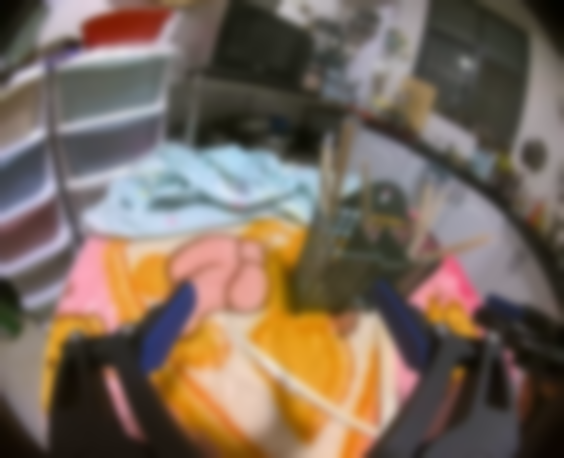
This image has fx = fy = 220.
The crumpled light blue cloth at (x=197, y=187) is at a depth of thirty-five centimetres.
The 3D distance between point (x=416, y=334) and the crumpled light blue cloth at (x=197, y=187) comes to thirty-seven centimetres.
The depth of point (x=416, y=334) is six centimetres.
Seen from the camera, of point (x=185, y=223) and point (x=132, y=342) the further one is point (x=185, y=223).
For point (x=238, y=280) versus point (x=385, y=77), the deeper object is point (x=385, y=77).
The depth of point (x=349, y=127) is nineteen centimetres.
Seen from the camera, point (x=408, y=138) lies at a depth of one hundred sixteen centimetres.
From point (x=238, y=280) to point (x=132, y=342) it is twenty-two centimetres.
